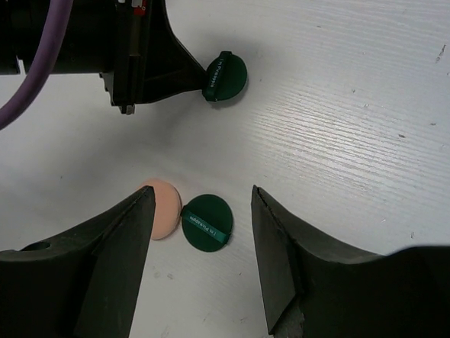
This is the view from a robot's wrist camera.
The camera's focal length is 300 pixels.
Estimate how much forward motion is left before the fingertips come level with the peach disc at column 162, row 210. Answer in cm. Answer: 6.6 cm or so.
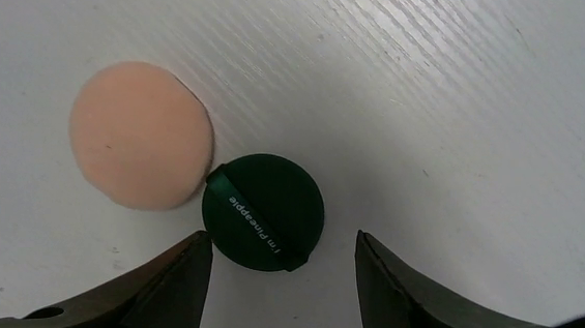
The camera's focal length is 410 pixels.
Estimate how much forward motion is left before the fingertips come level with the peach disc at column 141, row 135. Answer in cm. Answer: 3.9 cm or so.
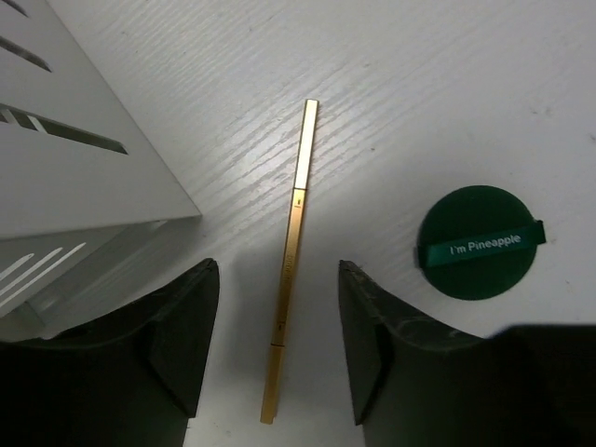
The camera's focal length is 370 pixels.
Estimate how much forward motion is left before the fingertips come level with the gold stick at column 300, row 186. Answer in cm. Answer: 3.8 cm or so.
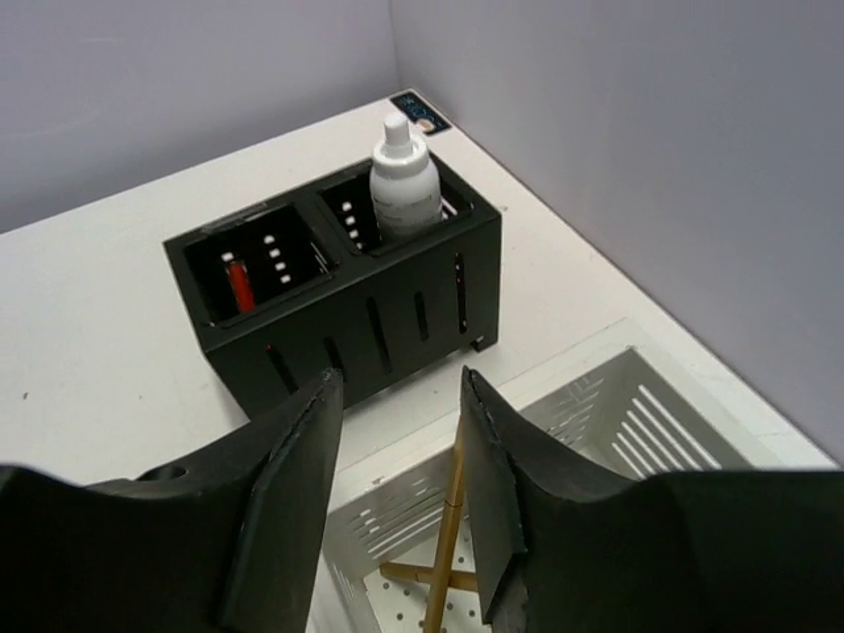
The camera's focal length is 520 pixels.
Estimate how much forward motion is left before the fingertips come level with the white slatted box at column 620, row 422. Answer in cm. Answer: 5.6 cm or so.
